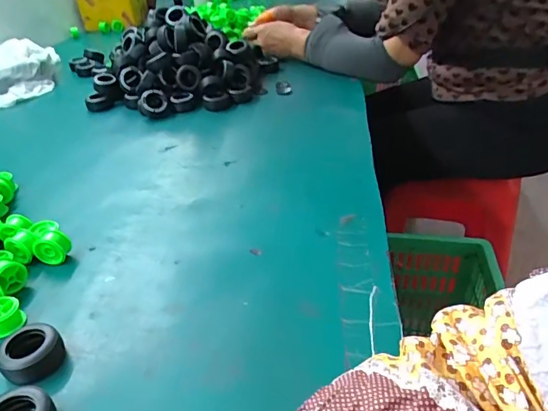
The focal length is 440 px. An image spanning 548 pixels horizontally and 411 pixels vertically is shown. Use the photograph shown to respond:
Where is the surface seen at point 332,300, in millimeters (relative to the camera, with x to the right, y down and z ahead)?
(54, 87, 400)

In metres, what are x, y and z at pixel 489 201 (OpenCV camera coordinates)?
(0.487, -0.006, 1.015)

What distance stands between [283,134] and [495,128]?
508 mm

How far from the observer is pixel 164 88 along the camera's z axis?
863 millimetres

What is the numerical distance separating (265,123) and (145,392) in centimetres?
54.1

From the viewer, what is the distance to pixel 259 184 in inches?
23.55

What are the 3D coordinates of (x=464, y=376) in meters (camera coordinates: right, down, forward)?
(0.106, 0.096, 0.241)

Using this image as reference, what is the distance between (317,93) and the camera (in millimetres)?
825

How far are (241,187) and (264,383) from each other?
31.3 centimetres

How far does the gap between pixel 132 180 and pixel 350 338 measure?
0.410 meters

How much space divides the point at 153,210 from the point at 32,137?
1.606 ft

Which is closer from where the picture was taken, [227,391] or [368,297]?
[227,391]

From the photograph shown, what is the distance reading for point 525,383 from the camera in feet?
0.769

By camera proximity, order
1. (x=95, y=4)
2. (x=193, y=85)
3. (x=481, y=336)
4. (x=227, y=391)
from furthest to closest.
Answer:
(x=95, y=4)
(x=193, y=85)
(x=227, y=391)
(x=481, y=336)

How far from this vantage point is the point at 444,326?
275 mm

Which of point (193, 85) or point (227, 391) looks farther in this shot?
point (193, 85)

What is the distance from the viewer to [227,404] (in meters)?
0.314

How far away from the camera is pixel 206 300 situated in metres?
0.406

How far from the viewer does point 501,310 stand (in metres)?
0.256

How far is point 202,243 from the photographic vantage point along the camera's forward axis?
18.85 inches

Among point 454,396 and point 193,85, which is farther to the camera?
point 193,85

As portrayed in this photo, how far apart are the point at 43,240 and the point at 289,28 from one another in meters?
0.847

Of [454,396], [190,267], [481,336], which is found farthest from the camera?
[190,267]
